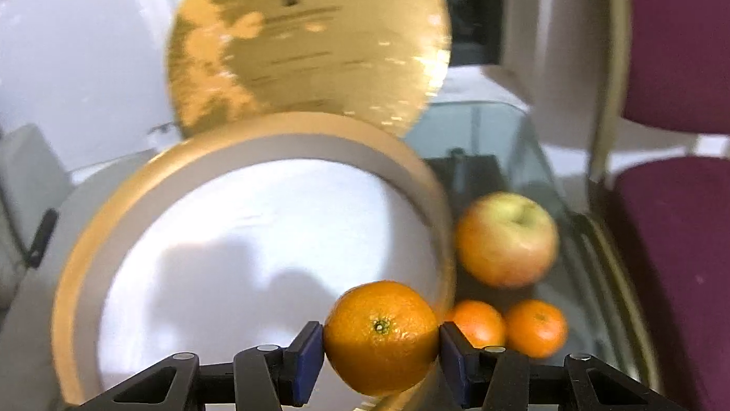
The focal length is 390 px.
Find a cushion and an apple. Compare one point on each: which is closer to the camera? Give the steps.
Cushion: pixel (704, 231), depth ≈ 33.2 cm
Apple: pixel (506, 236), depth ≈ 28.1 cm
Comparison: 28.1 < 33.2
Closer to the camera: apple
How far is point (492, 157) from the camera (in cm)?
48.3
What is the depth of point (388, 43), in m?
0.414
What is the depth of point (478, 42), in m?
0.567
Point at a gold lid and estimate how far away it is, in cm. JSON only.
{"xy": [312, 14], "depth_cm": 40.6}
